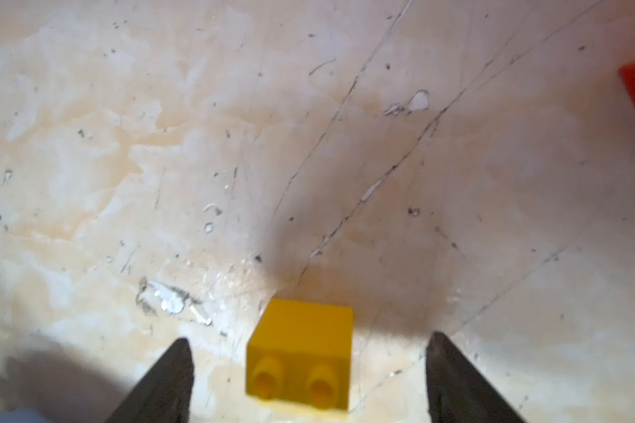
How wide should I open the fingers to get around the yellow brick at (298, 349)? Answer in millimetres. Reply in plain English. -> A gripper closing on the yellow brick at (298, 349) needs an opening of about 31 millimetres.
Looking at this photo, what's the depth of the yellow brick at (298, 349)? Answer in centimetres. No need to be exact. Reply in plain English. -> From the viewpoint of this photo, the yellow brick at (298, 349) is 10 centimetres away.
